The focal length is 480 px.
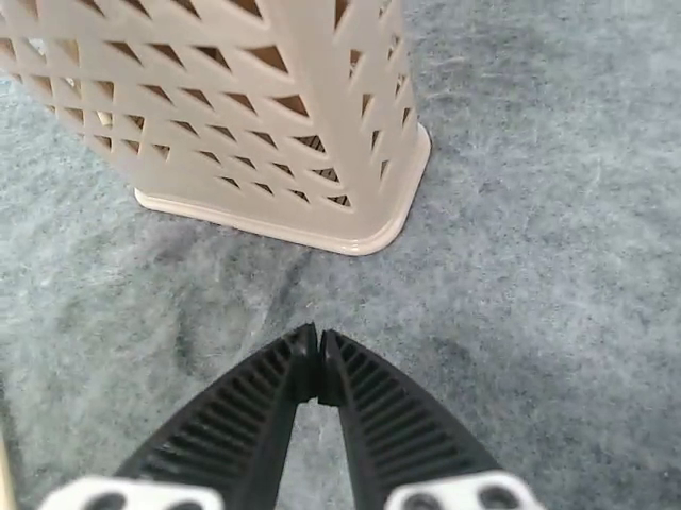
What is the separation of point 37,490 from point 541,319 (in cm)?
20.0

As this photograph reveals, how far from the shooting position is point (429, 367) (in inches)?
6.71

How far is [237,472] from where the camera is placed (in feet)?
0.269

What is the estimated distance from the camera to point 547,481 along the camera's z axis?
0.479 ft

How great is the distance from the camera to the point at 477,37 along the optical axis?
0.241 metres

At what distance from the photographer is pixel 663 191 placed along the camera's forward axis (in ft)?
0.587

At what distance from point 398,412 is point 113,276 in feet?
0.585

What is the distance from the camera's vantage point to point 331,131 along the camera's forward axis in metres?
0.140

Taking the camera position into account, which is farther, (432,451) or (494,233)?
(494,233)

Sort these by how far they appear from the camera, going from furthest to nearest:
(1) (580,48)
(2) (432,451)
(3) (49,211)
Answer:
(3) (49,211) > (1) (580,48) > (2) (432,451)

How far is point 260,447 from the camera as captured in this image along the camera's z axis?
0.086 m

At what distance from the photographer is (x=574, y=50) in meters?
0.221

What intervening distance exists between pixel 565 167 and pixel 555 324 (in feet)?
0.220

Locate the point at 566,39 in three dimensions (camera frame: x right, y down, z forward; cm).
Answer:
(10.1, -10.2, 22.6)

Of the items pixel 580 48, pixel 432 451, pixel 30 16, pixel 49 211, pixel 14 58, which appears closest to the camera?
pixel 432 451

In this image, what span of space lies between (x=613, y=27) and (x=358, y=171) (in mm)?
155

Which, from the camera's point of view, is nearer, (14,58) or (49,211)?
(14,58)

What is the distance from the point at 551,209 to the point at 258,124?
116mm

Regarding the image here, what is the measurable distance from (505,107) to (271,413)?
176mm

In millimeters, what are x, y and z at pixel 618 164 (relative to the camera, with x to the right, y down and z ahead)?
(105, -36, 189)

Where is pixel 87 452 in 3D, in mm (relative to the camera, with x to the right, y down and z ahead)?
(-102, 76, 187)

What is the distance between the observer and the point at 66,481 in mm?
182

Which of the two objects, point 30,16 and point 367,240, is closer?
point 30,16
